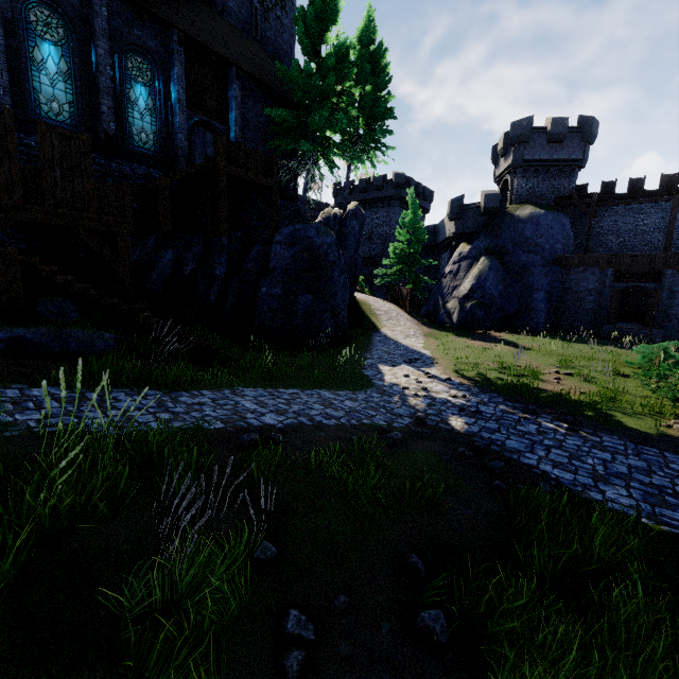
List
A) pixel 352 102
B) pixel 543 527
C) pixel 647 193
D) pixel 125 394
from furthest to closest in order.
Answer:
pixel 647 193 > pixel 352 102 > pixel 125 394 > pixel 543 527

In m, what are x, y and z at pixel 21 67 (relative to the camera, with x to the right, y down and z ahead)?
(-10.52, -9.01, 11.24)

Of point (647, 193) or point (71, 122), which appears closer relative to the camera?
point (71, 122)

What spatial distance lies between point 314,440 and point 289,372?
18.8 feet

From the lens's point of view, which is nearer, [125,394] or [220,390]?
[125,394]

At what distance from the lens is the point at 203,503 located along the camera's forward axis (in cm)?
387

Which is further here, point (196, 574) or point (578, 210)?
point (578, 210)

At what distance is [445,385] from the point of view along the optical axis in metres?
11.7

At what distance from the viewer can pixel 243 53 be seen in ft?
59.2

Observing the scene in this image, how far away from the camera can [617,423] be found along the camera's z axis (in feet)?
29.1

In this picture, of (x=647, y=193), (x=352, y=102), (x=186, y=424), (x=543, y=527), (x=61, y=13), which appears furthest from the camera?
(x=647, y=193)

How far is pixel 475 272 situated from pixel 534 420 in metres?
21.4

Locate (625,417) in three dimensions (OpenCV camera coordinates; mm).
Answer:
(7876, 2148, 9352)

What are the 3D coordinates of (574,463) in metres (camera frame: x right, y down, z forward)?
(4.71, 2.48, 6.80)

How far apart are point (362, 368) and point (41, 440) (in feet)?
34.4

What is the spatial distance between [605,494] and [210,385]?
8393 millimetres

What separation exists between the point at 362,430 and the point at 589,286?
2620 centimetres

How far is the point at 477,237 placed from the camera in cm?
3042

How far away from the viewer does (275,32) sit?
22.7 meters

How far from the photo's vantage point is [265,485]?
4469mm

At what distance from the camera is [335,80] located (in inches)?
691

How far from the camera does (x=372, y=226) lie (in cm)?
4784

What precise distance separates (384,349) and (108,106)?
50.5 ft
